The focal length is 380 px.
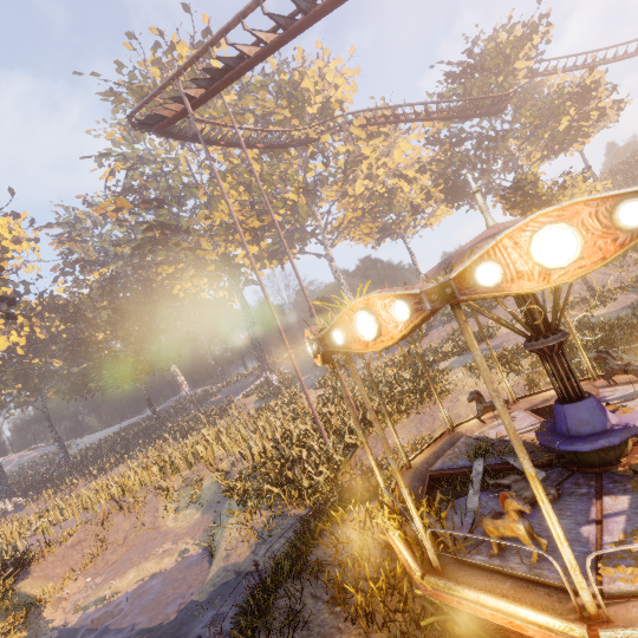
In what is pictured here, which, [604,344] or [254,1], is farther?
[604,344]

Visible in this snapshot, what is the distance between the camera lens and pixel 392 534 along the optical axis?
6229 millimetres

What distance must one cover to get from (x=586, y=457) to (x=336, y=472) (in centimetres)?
812

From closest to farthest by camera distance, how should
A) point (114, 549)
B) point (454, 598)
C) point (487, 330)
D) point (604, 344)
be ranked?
point (454, 598) → point (604, 344) → point (114, 549) → point (487, 330)

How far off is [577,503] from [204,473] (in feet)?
54.6

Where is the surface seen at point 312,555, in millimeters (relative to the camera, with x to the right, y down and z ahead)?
(-158, 5217, 8318)

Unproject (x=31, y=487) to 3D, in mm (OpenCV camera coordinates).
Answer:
(-33304, 19472, 42603)

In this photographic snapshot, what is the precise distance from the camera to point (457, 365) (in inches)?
737

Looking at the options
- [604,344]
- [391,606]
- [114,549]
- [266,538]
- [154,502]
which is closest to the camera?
[391,606]

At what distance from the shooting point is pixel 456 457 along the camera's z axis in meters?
8.74

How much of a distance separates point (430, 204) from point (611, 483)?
1700 inches

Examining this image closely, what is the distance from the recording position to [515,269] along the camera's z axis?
3488 mm

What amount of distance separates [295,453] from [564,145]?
35.0m

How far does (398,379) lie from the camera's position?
63.2 ft

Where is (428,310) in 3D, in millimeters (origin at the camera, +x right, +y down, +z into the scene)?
(1101, -88, 3874)

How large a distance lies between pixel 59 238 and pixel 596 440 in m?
73.5

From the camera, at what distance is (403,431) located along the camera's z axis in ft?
44.8

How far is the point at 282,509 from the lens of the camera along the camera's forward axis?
12.4m

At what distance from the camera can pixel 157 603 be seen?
37.0 feet

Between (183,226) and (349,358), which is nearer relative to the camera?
(349,358)

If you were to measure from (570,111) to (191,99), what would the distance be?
30.4m

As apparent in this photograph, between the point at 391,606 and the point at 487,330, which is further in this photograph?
the point at 487,330

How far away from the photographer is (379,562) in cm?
716
